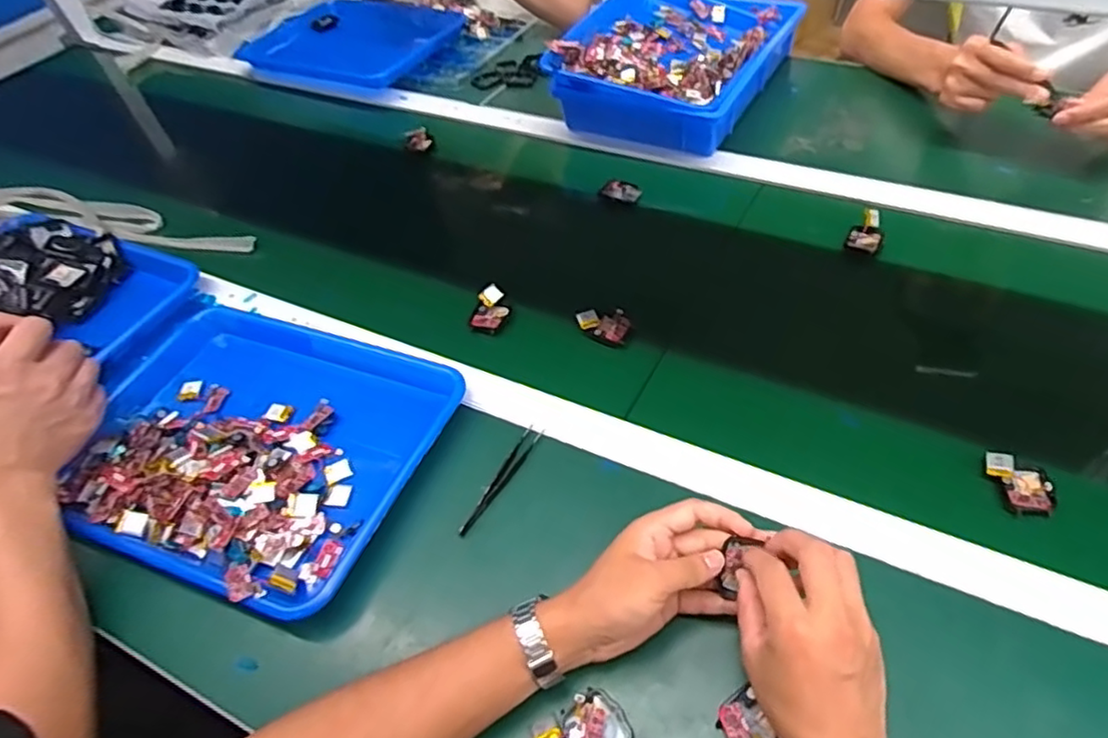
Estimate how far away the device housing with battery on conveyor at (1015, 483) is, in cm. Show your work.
Edges: (983, 466), (1056, 504)
Physical size ≈ 6.5 cm
Apparent size = √((1056 - 983)² + (504 - 466)²) = 82 px
Focal length ≈ 640 px
Distance from the camera = focal length · physical size / apparent size = 640 · 6.5 / 82 = 50.7 cm
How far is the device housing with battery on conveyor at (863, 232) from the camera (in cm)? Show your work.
Edges: (868, 207), (867, 255)
Physical size ≈ 5.3 cm
Apparent size = √((868 - 867)² + (255 - 207)²) = 48 px
Distance from the camera = focal length · physical size / apparent size = 640 · 5.3 / 48 = 70.7 cm
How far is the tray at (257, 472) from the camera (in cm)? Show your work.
Edges: (110, 389), (389, 508)
Physical size ≈ 27.6 cm
Apparent size = √((389 - 110)² + (508 - 389)²) = 303 px
Distance from the camera = focal length · physical size / apparent size = 640 · 27.6 / 303 = 58.3 cm
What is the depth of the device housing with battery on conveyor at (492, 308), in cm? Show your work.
Edges: (495, 283), (478, 332)
Physical size ≈ 5.5 cm
Apparent size = √((495 - 478)² + (332 - 283)²) = 52 px
Distance from the camera = focal length · physical size / apparent size = 640 · 5.5 / 52 = 67.7 cm
